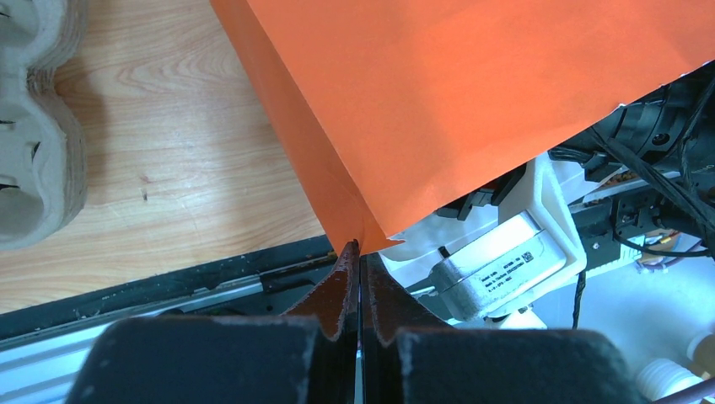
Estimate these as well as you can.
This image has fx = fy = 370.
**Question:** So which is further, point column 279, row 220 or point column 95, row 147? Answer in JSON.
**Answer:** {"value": "point column 279, row 220"}

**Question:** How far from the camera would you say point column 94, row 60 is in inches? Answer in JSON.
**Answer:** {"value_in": 10.5}

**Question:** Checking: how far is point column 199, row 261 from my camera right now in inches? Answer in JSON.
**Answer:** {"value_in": 13.3}

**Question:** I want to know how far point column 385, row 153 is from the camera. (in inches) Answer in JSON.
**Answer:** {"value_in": 4.8}

